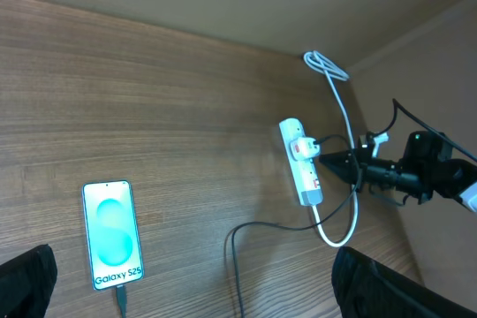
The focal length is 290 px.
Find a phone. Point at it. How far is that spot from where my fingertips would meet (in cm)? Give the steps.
Where the fingertips would meet: at (195, 261), depth ≈ 9.5 cm
Phone: at (112, 234), depth ≈ 40.5 cm
Forward = object depth - fingertip depth = 40.5 - 9.5 = 31.0 cm
Right of the fingertips ≈ -12.1 cm
Down from the fingertips ≈ 7.2 cm
Distance = √(forward² + right² + down²) = √(31.0² + (-12.1)² + 7.2²) = 34.0 cm
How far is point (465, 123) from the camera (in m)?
0.71
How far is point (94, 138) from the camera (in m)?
0.44
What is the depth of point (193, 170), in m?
0.52
